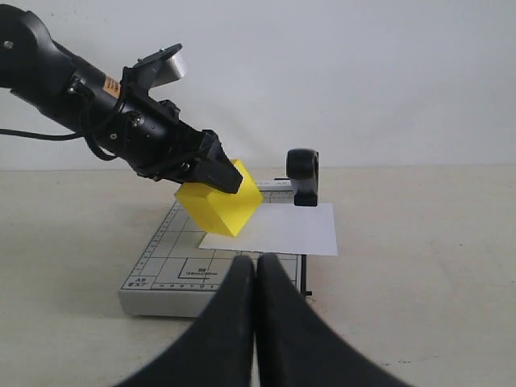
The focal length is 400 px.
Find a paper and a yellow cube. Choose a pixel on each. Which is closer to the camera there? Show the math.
Paper: at (280, 227), depth: about 46.2 cm
Yellow cube: at (219, 213), depth: about 41.0 cm
Comparison: 41.0 < 46.2
Closer: yellow cube
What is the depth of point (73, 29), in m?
0.65
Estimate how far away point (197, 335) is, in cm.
7.5
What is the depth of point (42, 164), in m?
0.78
